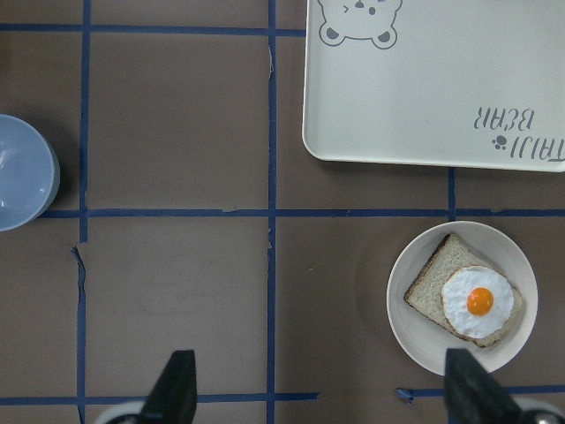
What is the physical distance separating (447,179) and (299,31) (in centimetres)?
27.8

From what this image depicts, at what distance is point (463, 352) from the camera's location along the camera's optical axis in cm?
13.9

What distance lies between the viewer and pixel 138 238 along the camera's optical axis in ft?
1.718

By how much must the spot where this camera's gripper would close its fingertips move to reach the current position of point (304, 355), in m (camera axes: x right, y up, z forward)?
(0.012, -0.126, 0.370)

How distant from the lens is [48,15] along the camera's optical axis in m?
0.525

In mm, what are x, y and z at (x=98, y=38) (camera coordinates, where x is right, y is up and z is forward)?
(-240, 226, 527)

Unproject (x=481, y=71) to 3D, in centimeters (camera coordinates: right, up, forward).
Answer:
(26.5, 19.2, 55.1)

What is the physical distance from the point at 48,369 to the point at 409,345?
1.495 feet

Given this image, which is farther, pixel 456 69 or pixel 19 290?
pixel 456 69

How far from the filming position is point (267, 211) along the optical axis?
0.533 m

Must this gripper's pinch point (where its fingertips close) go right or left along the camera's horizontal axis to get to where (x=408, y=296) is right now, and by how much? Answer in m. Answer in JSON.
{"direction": "right", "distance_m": 0.144}

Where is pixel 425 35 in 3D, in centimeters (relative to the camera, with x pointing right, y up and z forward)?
(18.9, 23.9, 54.8)

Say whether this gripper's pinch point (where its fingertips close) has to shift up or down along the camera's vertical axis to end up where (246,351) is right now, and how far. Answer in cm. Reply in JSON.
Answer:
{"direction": "down", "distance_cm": 11.9}

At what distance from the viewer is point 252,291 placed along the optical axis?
530 mm

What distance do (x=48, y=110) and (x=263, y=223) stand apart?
0.310 m

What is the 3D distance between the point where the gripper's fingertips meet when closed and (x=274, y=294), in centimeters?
37.5

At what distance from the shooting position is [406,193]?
54.4cm

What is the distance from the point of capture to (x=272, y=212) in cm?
53.4

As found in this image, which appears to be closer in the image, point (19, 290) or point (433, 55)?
point (19, 290)

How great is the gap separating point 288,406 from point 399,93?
0.436 m

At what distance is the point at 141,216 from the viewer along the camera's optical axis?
52.4 centimetres

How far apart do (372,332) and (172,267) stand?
27.2cm

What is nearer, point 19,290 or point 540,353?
point 19,290

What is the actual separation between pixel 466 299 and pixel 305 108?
1.038 feet

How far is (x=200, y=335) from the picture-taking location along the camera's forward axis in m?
0.525
